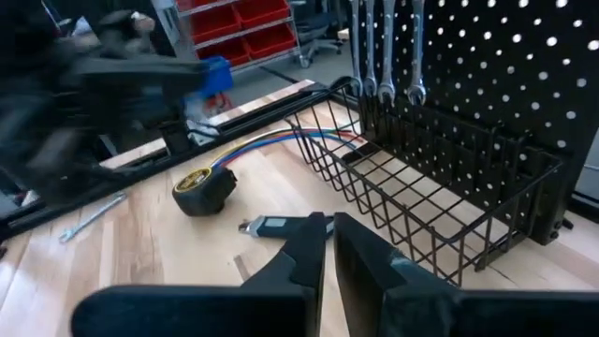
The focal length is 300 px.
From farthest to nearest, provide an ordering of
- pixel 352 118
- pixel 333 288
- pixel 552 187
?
pixel 352 118, pixel 333 288, pixel 552 187

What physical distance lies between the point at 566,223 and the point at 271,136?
1.640ft

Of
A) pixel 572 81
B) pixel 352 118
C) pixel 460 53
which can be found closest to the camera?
pixel 572 81

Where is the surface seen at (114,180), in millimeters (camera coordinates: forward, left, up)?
(605, 376, -21)

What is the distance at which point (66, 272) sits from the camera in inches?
17.71

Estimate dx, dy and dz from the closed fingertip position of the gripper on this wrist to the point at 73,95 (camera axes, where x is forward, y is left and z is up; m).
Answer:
(0.085, 0.159, 0.067)

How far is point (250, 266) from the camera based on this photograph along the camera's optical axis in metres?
0.386

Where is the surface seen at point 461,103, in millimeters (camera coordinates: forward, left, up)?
(317, -169, 70)

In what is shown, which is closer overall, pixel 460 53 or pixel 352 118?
pixel 460 53

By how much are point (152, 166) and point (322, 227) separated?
24.59 inches

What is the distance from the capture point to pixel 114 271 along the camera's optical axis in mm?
432

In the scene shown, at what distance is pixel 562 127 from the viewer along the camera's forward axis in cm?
23.6

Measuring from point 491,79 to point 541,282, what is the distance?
202mm

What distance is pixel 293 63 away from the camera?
3865mm

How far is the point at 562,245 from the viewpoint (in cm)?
31.6

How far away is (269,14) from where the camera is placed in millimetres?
3204

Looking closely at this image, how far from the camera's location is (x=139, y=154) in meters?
0.708

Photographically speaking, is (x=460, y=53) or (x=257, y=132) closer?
(x=460, y=53)

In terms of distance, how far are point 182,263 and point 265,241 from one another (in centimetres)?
11.8

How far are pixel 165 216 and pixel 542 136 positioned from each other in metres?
0.515

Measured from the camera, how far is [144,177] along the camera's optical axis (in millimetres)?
626

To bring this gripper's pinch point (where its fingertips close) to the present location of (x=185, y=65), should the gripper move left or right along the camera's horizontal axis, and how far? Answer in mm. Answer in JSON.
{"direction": "left", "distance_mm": 90}

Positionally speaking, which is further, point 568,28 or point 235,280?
point 235,280

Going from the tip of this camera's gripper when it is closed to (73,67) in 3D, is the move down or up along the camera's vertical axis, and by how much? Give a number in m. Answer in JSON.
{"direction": "up", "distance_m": 0.085}

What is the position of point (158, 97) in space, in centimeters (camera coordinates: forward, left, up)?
(20.6, 9.8, 4.9)

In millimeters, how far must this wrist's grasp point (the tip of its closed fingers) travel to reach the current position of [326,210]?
332

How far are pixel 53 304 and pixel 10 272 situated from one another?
0.147 meters
